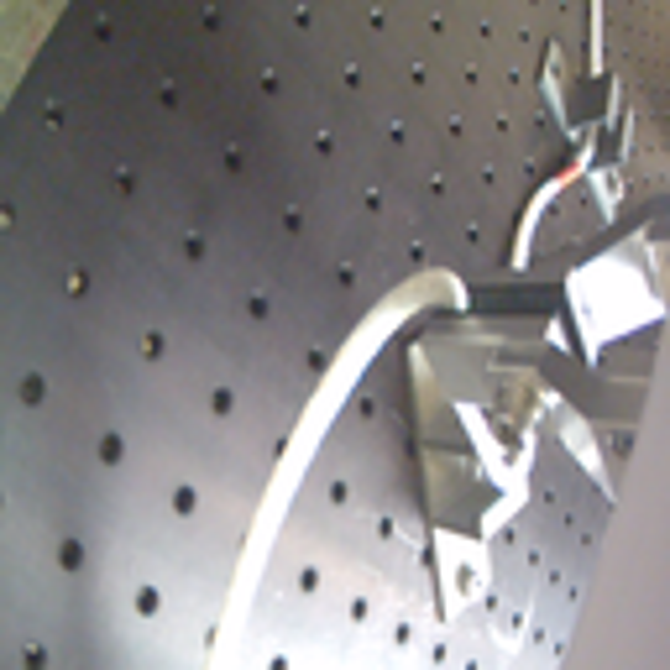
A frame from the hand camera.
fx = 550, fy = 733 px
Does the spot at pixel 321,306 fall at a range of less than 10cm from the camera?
No
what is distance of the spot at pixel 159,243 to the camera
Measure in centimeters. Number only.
15.0
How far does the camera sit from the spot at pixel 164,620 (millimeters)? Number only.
146
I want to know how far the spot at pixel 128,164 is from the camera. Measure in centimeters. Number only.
14.5
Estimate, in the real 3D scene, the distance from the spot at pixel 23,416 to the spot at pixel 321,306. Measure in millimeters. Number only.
97
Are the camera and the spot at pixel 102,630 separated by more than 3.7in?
Yes
